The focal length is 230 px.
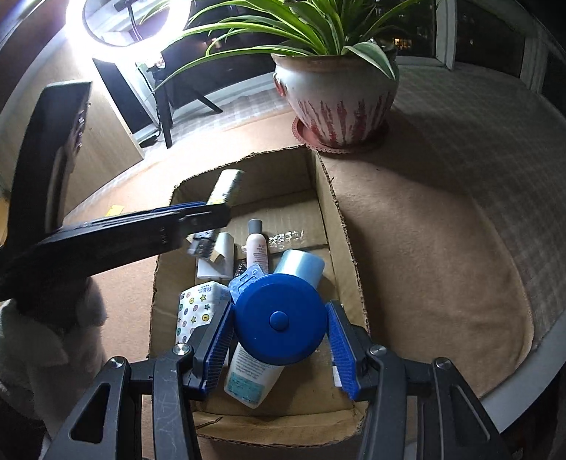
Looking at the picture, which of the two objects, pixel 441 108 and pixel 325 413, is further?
pixel 441 108

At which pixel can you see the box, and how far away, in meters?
(329,197), 0.196 meters

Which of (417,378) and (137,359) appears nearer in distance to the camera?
(417,378)

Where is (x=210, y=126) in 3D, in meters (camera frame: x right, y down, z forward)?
(-0.155, -0.228, 0.444)

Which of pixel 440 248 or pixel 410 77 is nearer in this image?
pixel 440 248

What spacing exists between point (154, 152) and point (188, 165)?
0.17 m

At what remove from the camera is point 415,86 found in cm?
39.3

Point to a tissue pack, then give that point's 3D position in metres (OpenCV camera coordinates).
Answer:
(198, 308), at (-0.073, 0.067, 0.180)

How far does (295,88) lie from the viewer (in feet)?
0.73

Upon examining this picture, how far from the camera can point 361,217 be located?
0.24m

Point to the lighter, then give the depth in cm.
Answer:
(225,184), 19.4 cm

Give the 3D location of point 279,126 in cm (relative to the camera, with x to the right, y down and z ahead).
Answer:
(-0.6, -18.2, 37.2)

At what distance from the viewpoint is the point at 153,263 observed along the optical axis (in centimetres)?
27.6

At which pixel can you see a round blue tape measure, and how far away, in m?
[279, 321], 0.102 m

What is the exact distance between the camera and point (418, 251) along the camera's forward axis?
0.21 meters

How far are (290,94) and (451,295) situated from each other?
0.28 meters

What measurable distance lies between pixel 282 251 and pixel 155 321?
143mm

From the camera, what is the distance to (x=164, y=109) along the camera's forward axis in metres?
0.39

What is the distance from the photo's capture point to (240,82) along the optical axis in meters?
0.50

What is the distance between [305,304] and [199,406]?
17.7cm

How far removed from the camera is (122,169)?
454 millimetres

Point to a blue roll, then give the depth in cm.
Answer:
[301,266], 19.3 cm

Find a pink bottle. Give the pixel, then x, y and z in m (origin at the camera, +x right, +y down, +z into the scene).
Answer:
(256, 245), at (-0.026, 0.015, 0.225)
